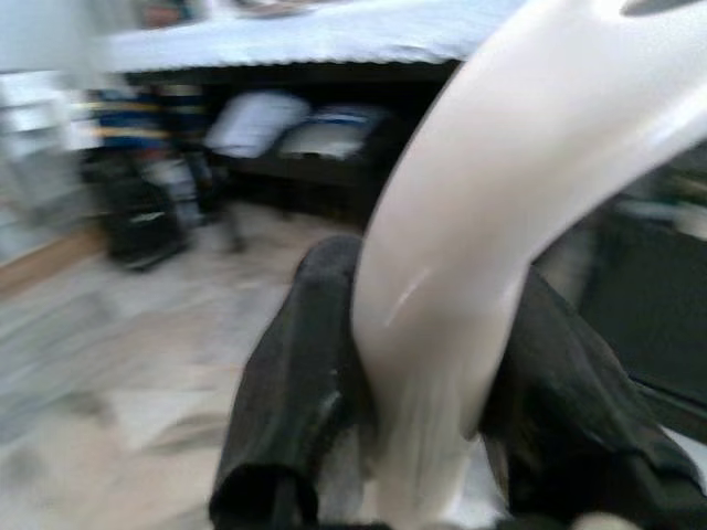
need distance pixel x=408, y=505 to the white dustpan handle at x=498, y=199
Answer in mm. About 56 millimetres.
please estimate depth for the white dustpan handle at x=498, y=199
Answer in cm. About 7.2 centimetres.
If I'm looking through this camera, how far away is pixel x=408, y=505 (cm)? About 8.0 centimetres.
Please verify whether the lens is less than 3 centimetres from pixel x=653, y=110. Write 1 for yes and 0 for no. 0
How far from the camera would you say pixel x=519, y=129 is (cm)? About 6.9 centimetres.
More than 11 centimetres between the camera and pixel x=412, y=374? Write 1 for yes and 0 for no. 0
